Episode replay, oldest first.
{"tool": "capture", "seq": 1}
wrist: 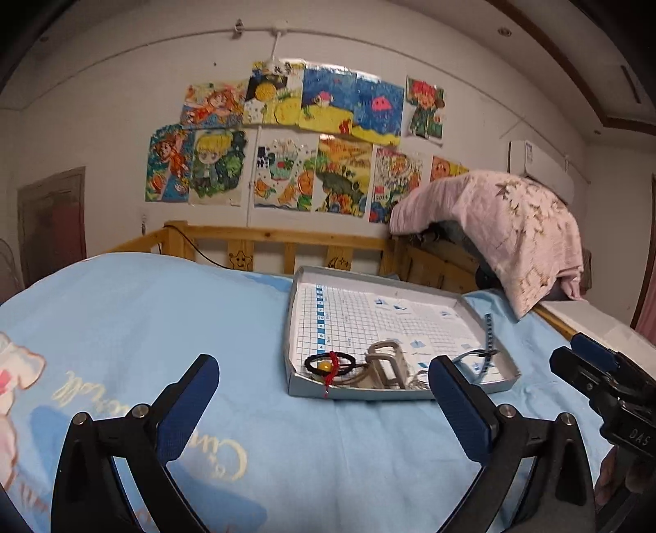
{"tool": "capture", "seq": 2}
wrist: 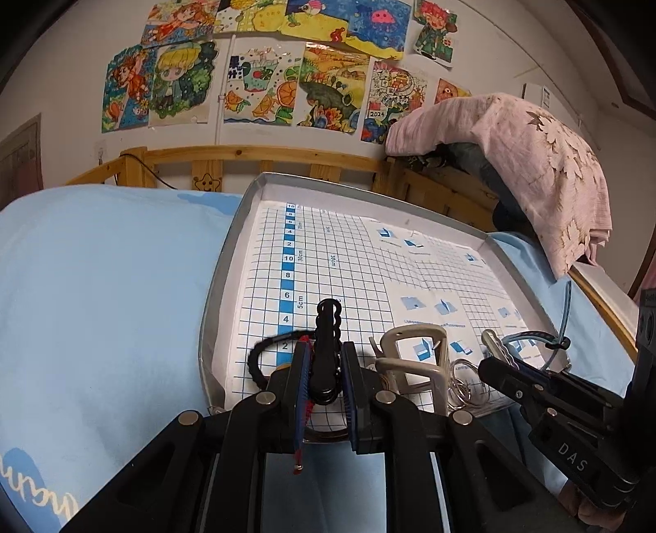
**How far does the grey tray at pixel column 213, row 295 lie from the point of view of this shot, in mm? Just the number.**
137

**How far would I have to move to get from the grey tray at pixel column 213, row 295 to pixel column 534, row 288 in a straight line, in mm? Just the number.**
412

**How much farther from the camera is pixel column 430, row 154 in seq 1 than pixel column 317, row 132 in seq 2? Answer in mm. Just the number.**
251

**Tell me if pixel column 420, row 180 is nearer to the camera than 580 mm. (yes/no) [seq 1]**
no

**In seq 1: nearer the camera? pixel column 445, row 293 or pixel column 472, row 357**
pixel column 472, row 357

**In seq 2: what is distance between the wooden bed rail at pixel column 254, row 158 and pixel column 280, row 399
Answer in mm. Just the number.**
925

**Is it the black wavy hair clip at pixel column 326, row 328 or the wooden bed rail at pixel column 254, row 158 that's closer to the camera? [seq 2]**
black wavy hair clip

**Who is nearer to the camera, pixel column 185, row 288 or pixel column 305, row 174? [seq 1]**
pixel column 185, row 288

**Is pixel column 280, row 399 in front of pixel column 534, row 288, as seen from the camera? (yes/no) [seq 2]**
yes

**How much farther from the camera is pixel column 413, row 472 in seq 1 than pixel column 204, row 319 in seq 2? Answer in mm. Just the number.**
59

